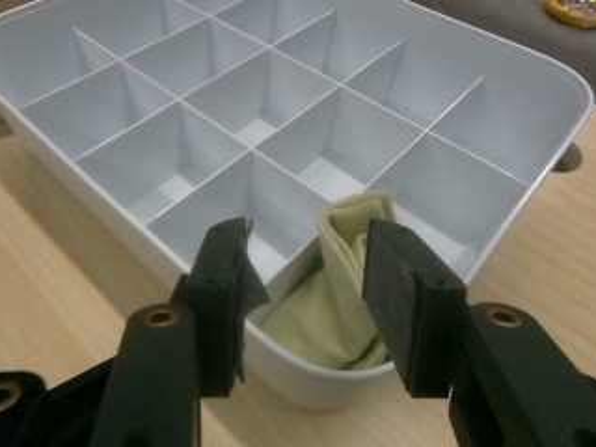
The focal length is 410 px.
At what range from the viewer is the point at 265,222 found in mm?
253

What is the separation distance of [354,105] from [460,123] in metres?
0.080

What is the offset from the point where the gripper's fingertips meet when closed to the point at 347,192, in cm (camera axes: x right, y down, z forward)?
(3.2, -2.7, 16.3)

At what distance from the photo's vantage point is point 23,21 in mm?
252

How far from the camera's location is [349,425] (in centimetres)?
19.4

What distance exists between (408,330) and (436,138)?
180mm

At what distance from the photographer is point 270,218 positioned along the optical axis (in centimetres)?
24.8

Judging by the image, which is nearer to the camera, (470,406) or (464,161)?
(470,406)

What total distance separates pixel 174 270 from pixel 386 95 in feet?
0.730

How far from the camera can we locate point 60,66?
0.284 m

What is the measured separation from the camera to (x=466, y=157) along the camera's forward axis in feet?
0.742

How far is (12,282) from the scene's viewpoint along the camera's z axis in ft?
0.737

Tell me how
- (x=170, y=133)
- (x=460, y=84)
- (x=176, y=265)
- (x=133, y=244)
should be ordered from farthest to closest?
(x=460, y=84), (x=170, y=133), (x=133, y=244), (x=176, y=265)

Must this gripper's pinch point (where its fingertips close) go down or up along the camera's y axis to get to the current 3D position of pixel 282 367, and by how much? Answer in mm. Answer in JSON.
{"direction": "down", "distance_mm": 44}

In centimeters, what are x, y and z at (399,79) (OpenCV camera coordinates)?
(7.4, -10.6, 30.2)

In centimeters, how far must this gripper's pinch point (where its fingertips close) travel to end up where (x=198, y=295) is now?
4.5

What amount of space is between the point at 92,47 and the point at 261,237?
0.607ft

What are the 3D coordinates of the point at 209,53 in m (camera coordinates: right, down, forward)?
(-0.069, -0.132, 0.309)

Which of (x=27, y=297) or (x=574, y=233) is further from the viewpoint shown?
(x=574, y=233)

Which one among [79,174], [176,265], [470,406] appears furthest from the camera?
[79,174]

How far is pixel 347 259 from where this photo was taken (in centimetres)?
16.3

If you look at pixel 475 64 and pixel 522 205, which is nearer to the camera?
pixel 522 205

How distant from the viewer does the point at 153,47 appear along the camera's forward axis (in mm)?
273

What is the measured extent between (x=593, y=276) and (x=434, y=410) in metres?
0.134

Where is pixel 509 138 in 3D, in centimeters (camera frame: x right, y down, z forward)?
(13.8, -5.6, 27.4)

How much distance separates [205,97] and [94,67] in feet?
0.335

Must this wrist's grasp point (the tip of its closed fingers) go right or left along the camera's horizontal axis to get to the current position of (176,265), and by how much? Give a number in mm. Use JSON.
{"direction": "left", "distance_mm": 45}
